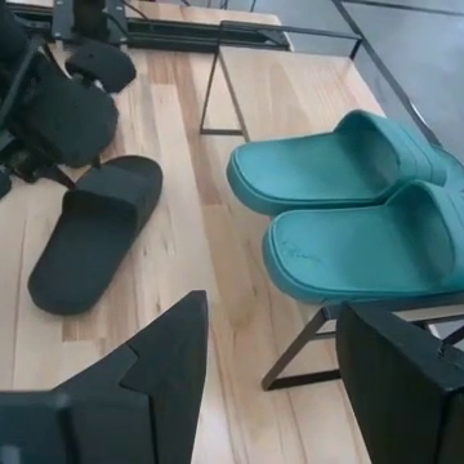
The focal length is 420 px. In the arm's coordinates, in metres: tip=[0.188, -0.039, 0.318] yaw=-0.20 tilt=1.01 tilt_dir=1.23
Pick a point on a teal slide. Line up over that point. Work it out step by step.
Teal slide: at (340, 168)
Spot straight below the gripper: below the picture
Gap right in the picture ≈ 0.138 m
Gap up in the picture ≈ 0.249 m
Picture right, in the arm's axes = (cos(yaw), sin(yaw)) = (cos(-0.20), sin(-0.20)) = (0.980, -0.199)
Picture up, in the arm's axes = (-sin(yaw), cos(yaw)) = (0.199, 0.980)
Move = gap right × picture right + gap up × picture up = 0.138 × (0.980, -0.199) + 0.249 × (0.199, 0.980) = (0.185, 0.217) m
Target = tip + move = (0.188, -0.039) + (0.185, 0.217) = (0.373, 0.178) m
Length of the move = √(0.185² + 0.217²) = 0.285 m
Lined up before moving (within 0.02 m)? 0.285 ≥ 0.02, so no
